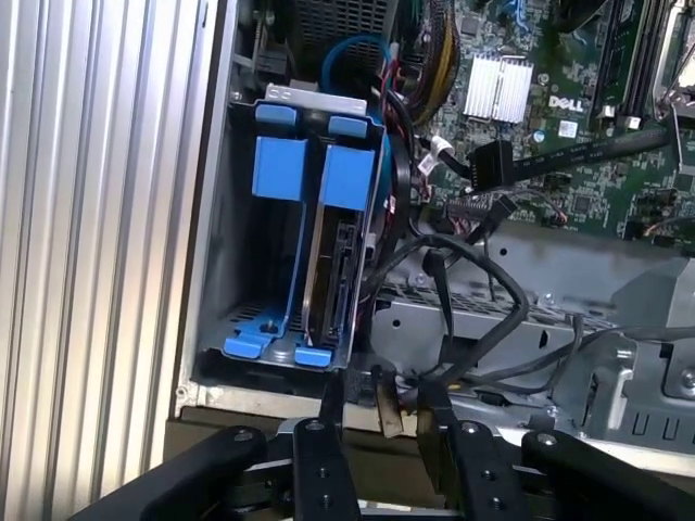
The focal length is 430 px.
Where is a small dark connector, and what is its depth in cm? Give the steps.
Location: (491, 160)
Edge pixels: (488, 143), (495, 186)
Apparent span = sqrt((495 - 488)**2 + (186 - 143)**2) = 44 px
Actual span ~ 1.3 cm
Distance from the camera = focal length * actual span / apparent span = 430 * 1.3 / 44 = 12.7 cm
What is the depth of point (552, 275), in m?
0.344
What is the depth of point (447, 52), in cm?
24.1
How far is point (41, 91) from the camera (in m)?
0.330
